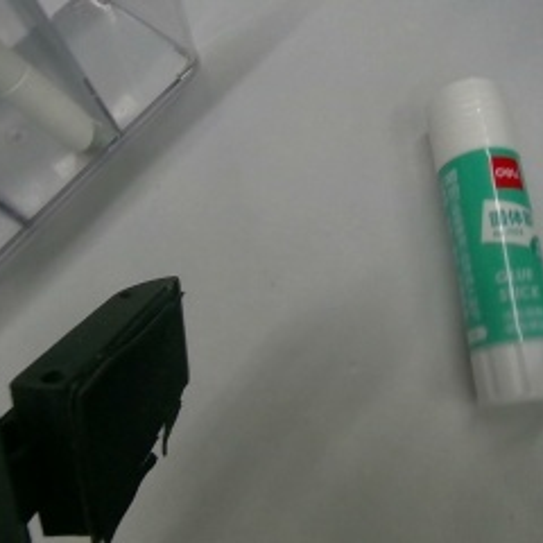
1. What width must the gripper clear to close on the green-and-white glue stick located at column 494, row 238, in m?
~0.023 m
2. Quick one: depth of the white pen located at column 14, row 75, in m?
~0.122 m
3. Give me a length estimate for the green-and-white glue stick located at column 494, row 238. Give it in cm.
~9.7 cm
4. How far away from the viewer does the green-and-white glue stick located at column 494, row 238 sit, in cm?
~13.5 cm
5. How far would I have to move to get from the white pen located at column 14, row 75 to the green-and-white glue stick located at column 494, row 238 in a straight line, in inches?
~5.2 in
